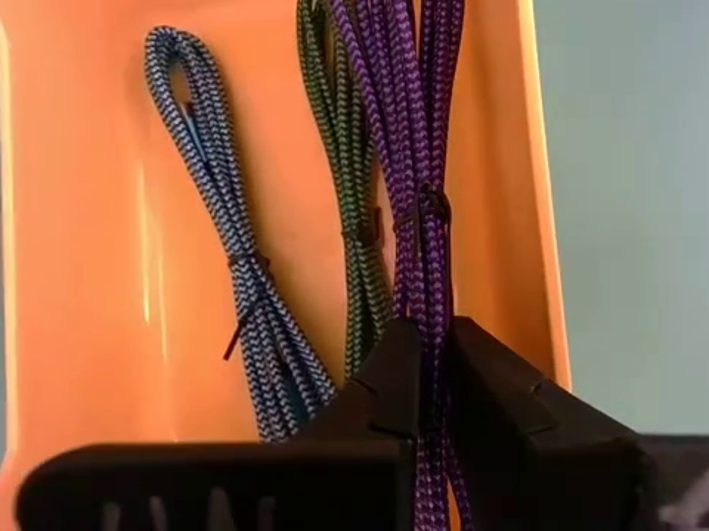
Input: Estimate the camera's range to the orange tray seen at (67, 221). A rough figure will do.
Output: 16cm.
Input: Give me the depth of pixel (34, 205). A rough figure will do.
Output: 15cm.
Input: Let me know the depth of pixel (55, 474). A rough figure will do.
Output: 4cm.
Input: Depth reading at pixel (542, 409)? A rough figure will do.
Output: 6cm.
